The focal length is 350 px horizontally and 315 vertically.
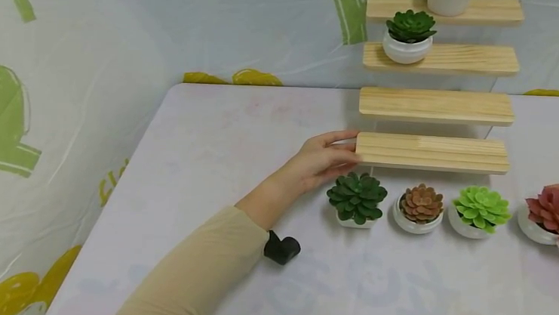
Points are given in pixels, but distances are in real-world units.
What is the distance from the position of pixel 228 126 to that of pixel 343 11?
27.7cm

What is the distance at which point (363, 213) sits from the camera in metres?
0.419

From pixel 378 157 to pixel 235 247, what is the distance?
0.720 feet

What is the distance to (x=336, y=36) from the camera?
21.35 inches

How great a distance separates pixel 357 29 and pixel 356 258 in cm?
36.7

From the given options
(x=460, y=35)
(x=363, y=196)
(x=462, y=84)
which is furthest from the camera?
(x=462, y=84)

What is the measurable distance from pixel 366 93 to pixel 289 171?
0.167m

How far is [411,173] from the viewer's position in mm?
489

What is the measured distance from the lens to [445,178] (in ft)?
1.572

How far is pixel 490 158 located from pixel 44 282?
0.657 meters

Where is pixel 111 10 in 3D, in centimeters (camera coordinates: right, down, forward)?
(-24.9, -24.0, 54.2)

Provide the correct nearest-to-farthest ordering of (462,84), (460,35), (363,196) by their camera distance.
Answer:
(363,196) < (460,35) < (462,84)

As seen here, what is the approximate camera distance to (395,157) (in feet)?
1.501

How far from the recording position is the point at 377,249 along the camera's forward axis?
1.486 ft

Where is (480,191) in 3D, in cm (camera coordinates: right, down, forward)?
(24.3, 4.6, 40.7)

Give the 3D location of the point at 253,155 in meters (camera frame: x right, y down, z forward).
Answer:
(-0.040, -0.004, 0.575)

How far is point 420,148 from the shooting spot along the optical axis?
46.0cm

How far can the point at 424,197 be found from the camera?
42.1 centimetres

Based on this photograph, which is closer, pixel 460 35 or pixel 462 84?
pixel 460 35

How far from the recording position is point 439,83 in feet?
1.899

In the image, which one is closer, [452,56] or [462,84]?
[452,56]

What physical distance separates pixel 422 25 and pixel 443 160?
0.192m
